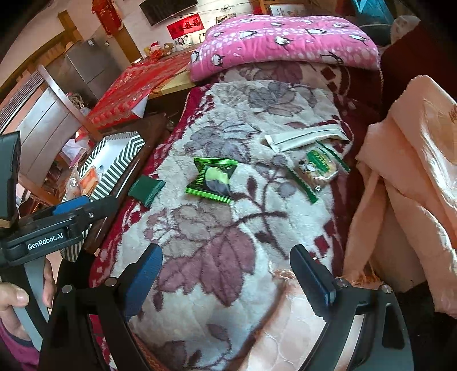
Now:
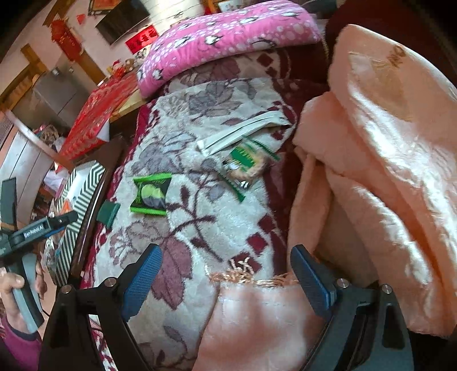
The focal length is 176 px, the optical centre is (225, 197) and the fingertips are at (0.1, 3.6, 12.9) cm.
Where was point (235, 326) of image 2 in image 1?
[304, 325]
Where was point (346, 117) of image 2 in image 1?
[412, 149]
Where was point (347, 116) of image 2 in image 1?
[413, 148]
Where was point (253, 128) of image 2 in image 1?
[322, 136]
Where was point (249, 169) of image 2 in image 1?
[324, 173]
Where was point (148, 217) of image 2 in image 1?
[204, 202]
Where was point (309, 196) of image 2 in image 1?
[370, 208]
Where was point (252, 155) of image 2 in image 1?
[327, 161]
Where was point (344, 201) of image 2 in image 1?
[404, 217]
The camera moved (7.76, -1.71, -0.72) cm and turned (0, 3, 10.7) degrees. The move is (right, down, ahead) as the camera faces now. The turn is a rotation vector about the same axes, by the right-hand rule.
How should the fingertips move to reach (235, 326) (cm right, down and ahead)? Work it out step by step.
Match in image 1: (304, 325)
Lens distortion: too large to triangulate
Depth ≈ 13.3 cm
Right of the camera ≈ 0.9 cm
Down from the camera ≈ 12.2 cm
From the fingertips = (right, down, depth) − fingertips = (0.9, 12.2, 13.3) − (0.1, 3.6, 12.9) = (0.8, 8.6, 0.4) cm
Between the fingers? no
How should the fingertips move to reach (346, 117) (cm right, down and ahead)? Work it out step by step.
Match in image 1: (412, 149)
Lens distortion: too large to triangulate
Depth ≈ 12.8 cm
Right of the camera ≈ 11.8 cm
Down from the camera ≈ -7.8 cm
From the fingertips = (right, down, depth) − fingertips = (11.8, -7.8, 12.8) − (0.1, 3.6, 12.9) = (11.7, -11.4, -0.1) cm
Between the fingers? no
